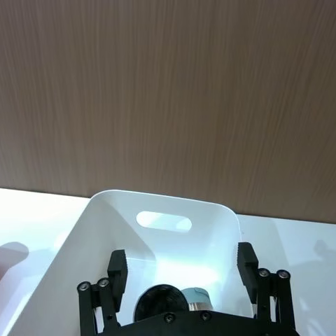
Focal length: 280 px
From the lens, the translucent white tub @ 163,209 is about 38.4 cm away.
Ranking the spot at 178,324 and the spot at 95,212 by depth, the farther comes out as the spot at 95,212.
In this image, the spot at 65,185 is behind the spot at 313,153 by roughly 8.3 cm.
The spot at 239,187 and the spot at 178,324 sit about 41.6 cm from each other.
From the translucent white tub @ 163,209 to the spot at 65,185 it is 24.9 cm.
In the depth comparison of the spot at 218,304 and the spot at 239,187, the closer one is the spot at 218,304.
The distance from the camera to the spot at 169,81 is 41.5 cm.
